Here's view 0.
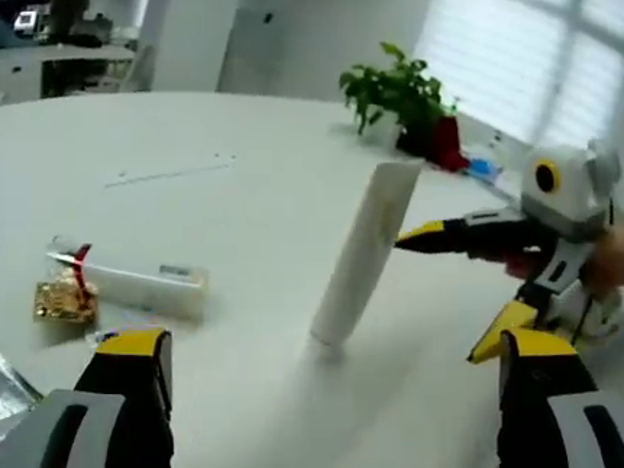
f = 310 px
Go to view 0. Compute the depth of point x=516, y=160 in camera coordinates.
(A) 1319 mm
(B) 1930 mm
B
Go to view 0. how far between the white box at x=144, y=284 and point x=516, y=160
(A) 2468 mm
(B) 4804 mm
A
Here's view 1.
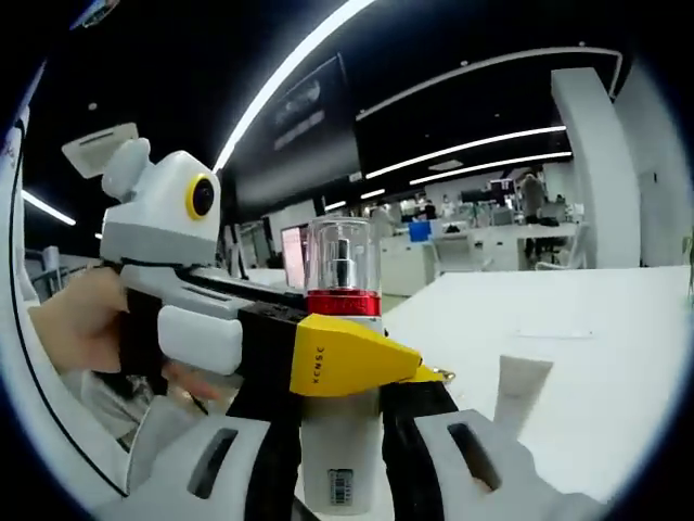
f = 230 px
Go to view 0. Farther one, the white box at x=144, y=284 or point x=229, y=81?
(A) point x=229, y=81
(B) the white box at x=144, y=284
A
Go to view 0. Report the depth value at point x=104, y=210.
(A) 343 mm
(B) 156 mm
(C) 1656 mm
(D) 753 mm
A
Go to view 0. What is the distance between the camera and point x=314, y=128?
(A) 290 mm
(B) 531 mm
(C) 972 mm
C
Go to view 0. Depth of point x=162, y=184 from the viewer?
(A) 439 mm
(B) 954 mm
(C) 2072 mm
A
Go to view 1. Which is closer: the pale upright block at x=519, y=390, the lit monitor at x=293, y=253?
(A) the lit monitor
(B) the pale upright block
B
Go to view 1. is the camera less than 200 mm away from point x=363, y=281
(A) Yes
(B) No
A
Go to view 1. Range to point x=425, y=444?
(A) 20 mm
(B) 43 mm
B
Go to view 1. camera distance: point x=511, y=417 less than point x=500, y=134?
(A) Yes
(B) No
A
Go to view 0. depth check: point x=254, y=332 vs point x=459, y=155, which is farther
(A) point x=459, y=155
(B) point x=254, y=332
A
